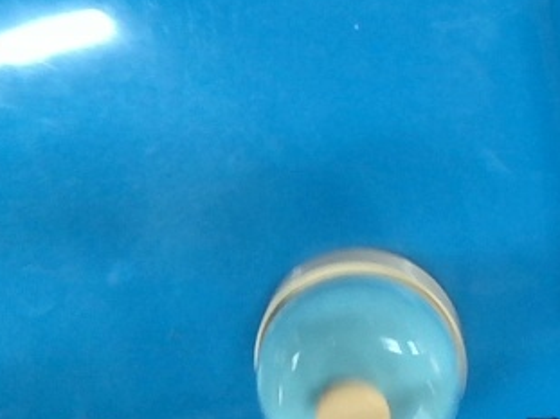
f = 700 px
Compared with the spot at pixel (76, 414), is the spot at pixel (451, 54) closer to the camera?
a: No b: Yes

b

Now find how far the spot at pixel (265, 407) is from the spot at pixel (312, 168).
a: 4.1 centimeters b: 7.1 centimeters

b

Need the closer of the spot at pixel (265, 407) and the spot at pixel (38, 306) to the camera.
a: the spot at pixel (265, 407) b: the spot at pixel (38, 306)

a

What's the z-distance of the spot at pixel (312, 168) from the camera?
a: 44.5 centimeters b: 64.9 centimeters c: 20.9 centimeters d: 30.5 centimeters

c

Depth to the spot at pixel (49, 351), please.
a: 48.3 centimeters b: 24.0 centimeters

b

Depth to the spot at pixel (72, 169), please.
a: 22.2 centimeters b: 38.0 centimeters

a

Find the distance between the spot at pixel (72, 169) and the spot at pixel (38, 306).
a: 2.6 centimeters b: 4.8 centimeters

b

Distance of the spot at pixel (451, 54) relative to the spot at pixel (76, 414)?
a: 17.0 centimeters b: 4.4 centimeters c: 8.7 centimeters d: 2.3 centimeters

a

